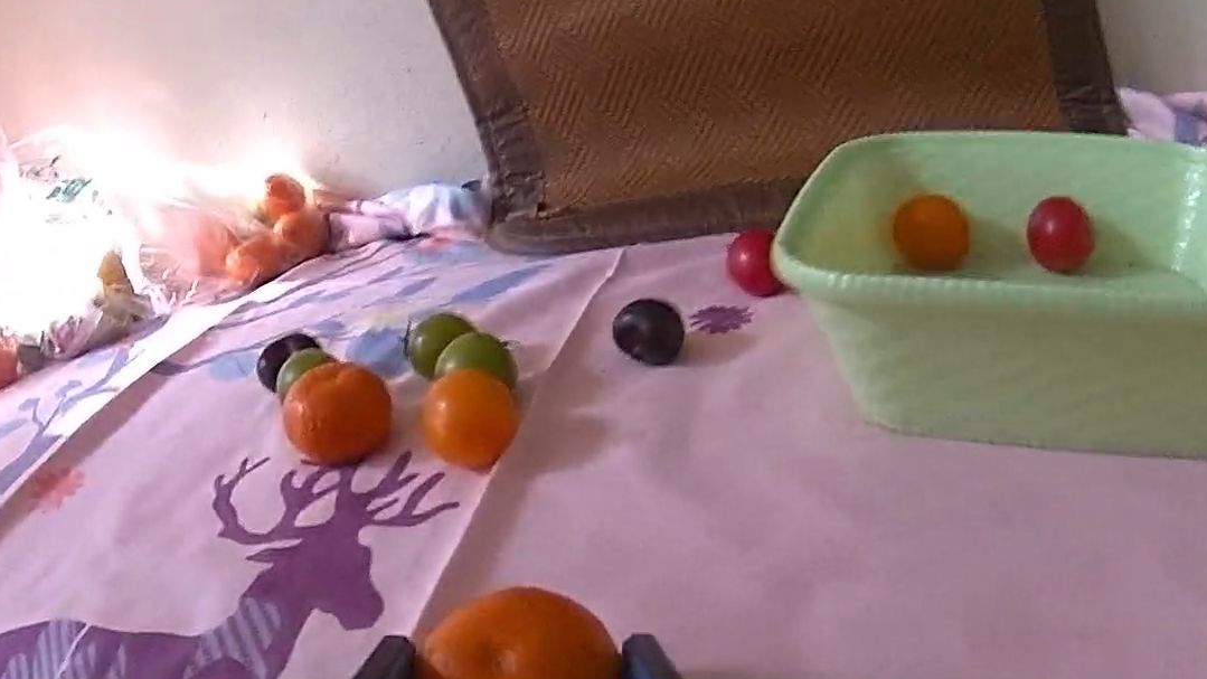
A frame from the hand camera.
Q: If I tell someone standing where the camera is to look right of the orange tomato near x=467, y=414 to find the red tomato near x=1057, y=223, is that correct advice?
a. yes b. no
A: a.
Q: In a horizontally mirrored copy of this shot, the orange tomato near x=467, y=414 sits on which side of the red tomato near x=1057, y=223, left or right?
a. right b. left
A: a.
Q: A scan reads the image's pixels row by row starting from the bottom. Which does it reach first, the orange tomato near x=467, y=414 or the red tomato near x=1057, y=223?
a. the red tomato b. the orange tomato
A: b.
